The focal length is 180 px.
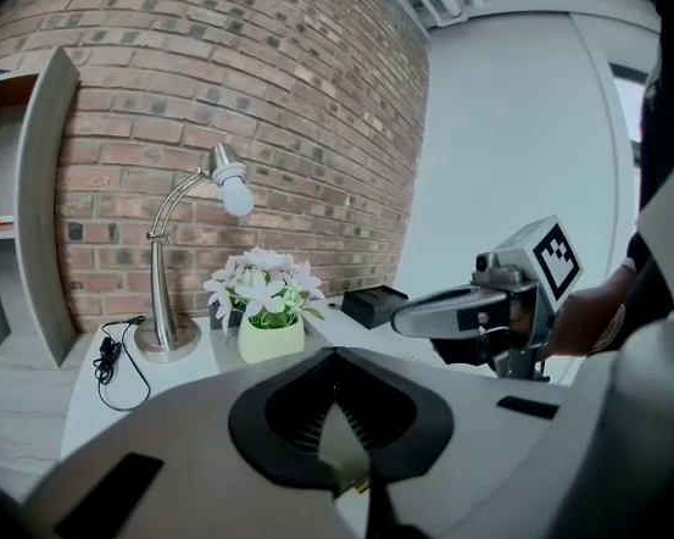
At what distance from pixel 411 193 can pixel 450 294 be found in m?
0.957

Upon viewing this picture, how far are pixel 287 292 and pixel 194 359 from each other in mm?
284

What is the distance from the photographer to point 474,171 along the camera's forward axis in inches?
30.01

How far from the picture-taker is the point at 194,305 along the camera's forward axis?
42.4 centimetres

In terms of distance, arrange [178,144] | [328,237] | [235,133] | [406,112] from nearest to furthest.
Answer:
[178,144] < [235,133] < [328,237] < [406,112]

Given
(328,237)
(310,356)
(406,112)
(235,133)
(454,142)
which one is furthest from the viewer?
(454,142)

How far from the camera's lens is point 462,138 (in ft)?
2.517

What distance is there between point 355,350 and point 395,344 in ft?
1.638

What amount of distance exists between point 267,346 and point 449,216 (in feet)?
3.355

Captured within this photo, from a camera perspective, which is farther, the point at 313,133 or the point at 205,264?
the point at 313,133

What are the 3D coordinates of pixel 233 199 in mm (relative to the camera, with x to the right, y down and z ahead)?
(-158, -107, 247)

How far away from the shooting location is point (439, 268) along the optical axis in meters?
0.945

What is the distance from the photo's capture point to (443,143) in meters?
0.845

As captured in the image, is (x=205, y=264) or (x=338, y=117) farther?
(x=338, y=117)

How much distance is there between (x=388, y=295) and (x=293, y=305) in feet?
1.730

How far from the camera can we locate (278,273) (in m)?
0.282

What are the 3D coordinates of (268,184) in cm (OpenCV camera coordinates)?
(-18.9, -23.5, 46.3)

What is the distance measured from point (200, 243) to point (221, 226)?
0.068 metres

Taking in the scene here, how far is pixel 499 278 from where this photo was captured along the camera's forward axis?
14.8 cm

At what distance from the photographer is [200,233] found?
0.388 metres

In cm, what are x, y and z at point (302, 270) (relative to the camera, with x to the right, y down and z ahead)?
(-5.6, 0.1, 29.8)

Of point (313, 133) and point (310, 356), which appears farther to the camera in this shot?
point (313, 133)

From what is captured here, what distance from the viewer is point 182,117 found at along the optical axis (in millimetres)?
260
